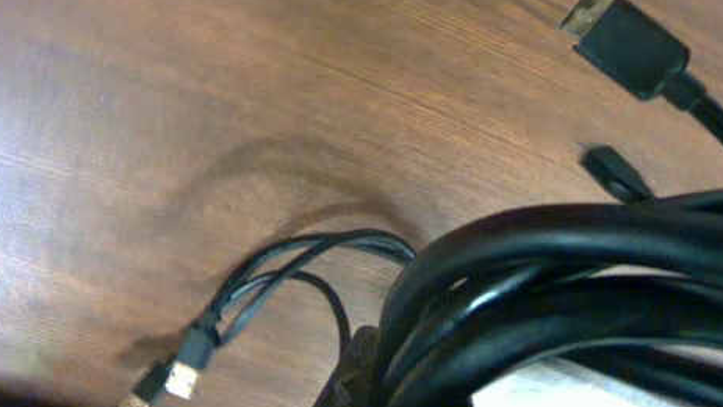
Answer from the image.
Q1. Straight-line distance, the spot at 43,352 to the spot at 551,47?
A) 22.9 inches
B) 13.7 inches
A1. B) 13.7 inches

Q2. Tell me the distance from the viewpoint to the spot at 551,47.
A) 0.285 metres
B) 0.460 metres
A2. A) 0.285 metres

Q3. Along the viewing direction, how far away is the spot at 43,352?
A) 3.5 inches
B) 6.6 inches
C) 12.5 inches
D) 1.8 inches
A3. C) 12.5 inches

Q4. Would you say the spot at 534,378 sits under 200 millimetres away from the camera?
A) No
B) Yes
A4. A) No

